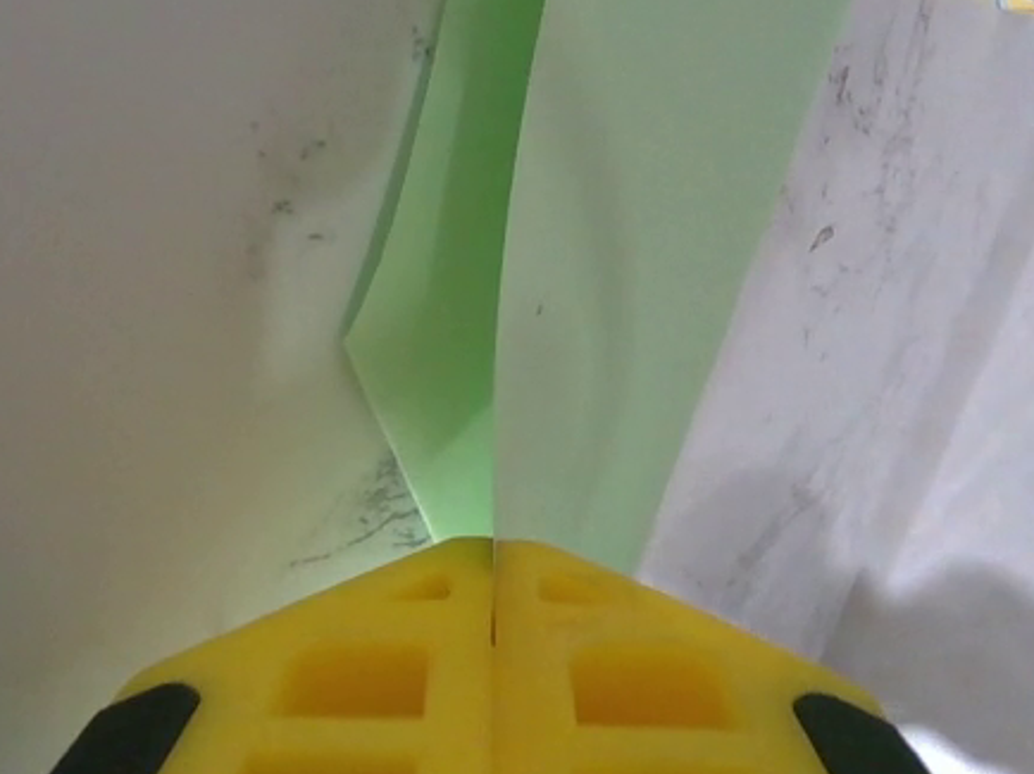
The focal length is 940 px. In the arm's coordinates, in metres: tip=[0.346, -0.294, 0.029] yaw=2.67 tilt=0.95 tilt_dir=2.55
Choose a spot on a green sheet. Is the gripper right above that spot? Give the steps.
Green sheet: pixel (427, 306)
Where the gripper would land: (370, 515)
Error right in the image: about 0.011 m
Error up in the image: about 0.023 m
Image right, in the arm's axes = (cos(yaw), sin(yaw)) = (cos(2.67), sin(2.67)) = (-0.891, 0.454)
Image up, in the arm's axes = (-sin(yaw), cos(yaw)) = (-0.454, -0.891)
Move = error right * image right + error up * image up = 0.011 * (-0.891, 0.454) + 0.023 * (-0.454, -0.891) = (-0.020, -0.015) m
Target = tip + move = (0.346, -0.294) + (-0.020, -0.015) = (0.326, -0.309) m
Length of the move = sqrt((-0.020)^2 + (-0.015)^2) = 0.025 m
Lined up (within 0.02 m)? 0.025 >= 0.02, so no
